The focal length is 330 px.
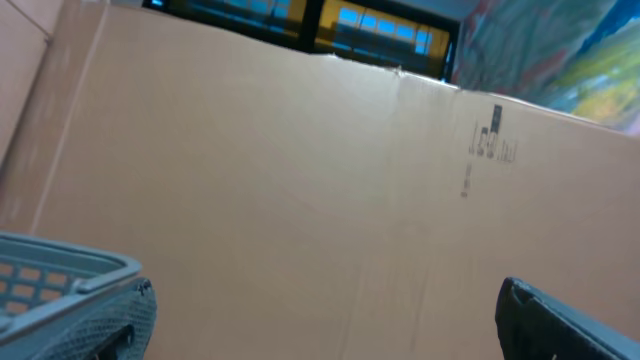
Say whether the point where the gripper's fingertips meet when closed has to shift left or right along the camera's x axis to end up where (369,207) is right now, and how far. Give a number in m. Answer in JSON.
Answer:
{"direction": "right", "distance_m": 0.104}

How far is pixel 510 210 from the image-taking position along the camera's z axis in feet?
2.355

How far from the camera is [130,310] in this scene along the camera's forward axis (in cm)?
7.7

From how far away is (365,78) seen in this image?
0.715 m

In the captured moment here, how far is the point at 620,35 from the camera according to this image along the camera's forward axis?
1128 millimetres

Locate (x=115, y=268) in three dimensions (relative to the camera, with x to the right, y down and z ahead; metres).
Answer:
(-0.292, 0.125, 0.459)

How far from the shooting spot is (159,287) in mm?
630

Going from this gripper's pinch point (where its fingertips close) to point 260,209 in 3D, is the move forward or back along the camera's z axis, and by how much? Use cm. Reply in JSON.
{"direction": "forward", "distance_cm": 56.7}

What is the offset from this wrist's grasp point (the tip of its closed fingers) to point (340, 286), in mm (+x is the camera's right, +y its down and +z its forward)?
(42, 182, 567)

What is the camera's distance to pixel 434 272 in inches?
26.99

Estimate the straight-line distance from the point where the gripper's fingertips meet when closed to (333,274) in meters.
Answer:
0.591

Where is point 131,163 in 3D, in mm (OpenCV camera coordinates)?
(-380, -35, 649)

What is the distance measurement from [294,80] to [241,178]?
238 millimetres

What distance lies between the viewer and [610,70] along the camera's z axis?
112.0 cm

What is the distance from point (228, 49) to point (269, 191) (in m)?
0.316

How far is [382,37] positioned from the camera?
1.350m

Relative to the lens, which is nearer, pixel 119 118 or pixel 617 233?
pixel 119 118

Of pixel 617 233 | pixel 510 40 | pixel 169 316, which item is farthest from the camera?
pixel 510 40

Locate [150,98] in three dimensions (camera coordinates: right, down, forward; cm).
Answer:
(-35.0, -16.9, 66.5)

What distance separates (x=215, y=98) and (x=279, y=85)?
136 mm

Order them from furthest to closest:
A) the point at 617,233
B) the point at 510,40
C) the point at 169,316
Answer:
the point at 510,40 > the point at 617,233 > the point at 169,316

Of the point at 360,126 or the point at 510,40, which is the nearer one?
the point at 360,126

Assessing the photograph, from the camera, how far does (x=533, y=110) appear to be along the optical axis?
752 mm

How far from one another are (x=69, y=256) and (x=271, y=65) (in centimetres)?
49.6

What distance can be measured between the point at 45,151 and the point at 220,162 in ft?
1.124

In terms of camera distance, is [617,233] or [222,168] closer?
[222,168]

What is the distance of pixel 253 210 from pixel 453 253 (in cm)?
43.3
